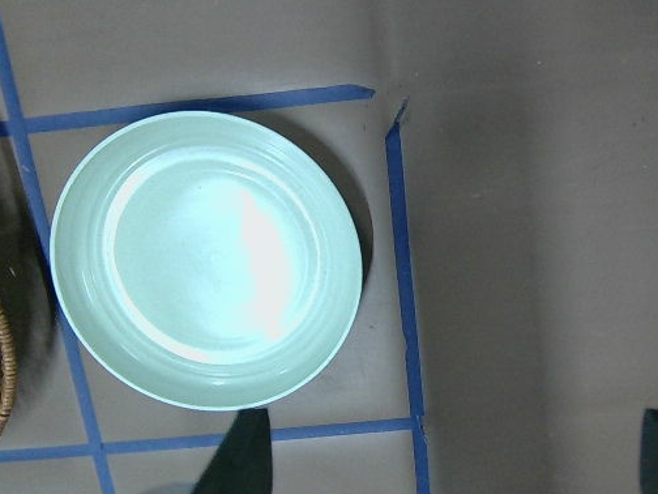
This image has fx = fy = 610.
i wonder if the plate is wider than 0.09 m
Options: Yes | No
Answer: Yes
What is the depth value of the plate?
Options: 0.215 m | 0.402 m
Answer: 0.402 m
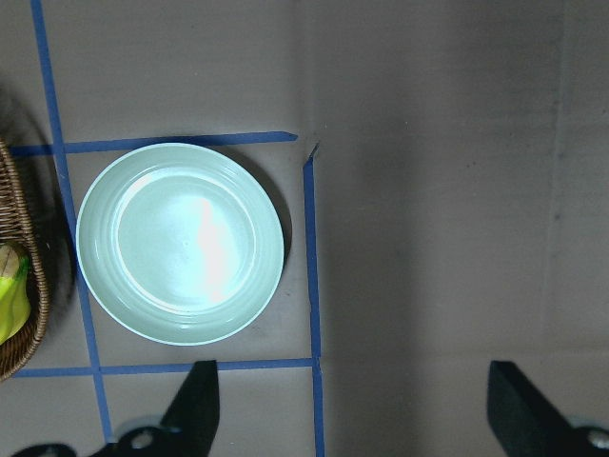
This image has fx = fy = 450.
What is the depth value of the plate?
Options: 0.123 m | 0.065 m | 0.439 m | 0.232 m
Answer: 0.439 m
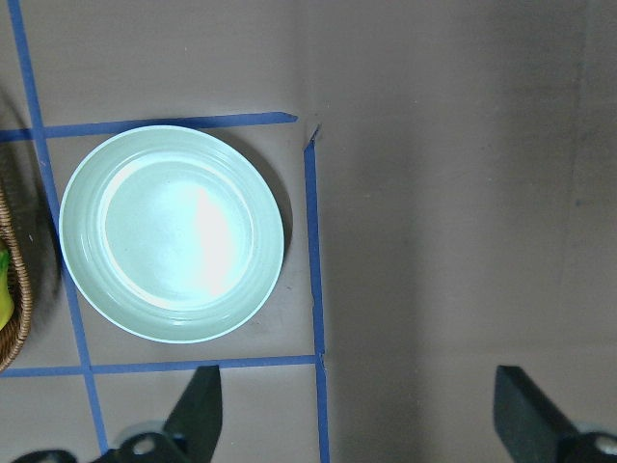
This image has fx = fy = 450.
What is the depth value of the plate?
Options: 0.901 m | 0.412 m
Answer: 0.412 m
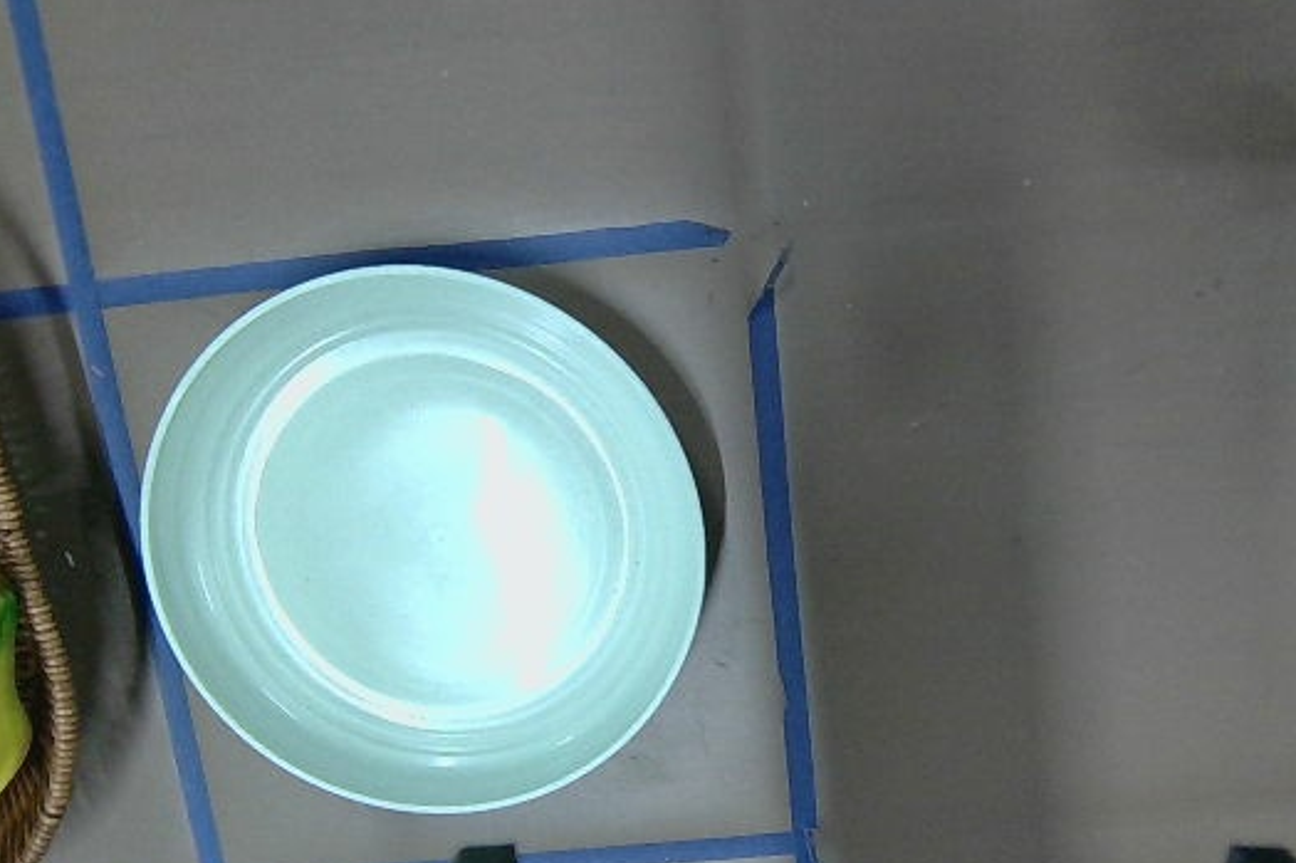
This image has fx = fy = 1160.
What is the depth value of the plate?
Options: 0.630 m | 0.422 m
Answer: 0.422 m
